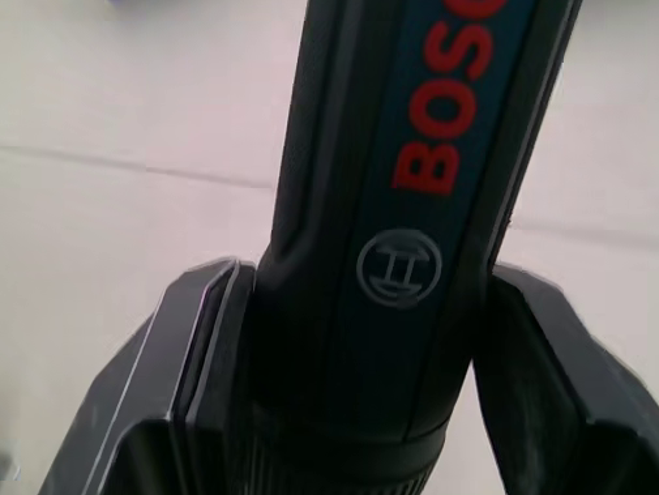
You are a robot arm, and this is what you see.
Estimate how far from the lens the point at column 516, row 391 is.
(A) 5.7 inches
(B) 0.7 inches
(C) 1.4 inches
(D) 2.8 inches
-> D
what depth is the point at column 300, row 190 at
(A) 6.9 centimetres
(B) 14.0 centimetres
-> A
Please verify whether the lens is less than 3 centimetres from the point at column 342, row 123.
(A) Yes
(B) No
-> B
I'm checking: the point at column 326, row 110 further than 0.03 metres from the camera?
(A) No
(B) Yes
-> B
